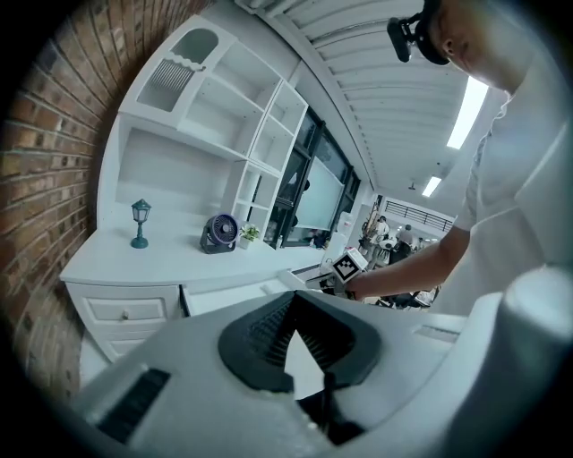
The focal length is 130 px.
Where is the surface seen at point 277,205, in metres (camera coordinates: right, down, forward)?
(-0.163, -0.314, 1.866)

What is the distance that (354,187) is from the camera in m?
3.859

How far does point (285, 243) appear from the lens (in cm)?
220.1

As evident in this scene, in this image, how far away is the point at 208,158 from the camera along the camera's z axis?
0.801 metres

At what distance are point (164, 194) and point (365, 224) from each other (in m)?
3.076

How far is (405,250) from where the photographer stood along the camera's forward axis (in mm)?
1503

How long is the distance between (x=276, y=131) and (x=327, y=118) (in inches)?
63.14

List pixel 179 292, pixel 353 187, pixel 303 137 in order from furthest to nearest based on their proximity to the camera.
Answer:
pixel 353 187, pixel 303 137, pixel 179 292

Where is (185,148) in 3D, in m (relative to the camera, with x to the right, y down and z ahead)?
(-0.661, -0.513, 0.668)

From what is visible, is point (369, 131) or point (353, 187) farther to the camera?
point (353, 187)

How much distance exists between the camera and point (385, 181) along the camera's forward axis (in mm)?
3737

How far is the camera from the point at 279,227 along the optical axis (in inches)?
86.23

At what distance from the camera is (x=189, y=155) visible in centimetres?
70.3

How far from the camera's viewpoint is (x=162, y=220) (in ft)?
2.216

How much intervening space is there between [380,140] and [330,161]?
1.118 meters

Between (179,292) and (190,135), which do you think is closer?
(179,292)

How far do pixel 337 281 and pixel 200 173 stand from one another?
1.022 metres

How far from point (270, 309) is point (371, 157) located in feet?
12.867

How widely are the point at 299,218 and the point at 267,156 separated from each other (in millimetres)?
1446

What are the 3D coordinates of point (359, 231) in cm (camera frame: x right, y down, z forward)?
(211.0, 10.8, 376.2)

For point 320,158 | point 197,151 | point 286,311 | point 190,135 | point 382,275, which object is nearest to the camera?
point 286,311

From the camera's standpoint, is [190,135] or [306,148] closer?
[190,135]

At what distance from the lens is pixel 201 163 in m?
0.784
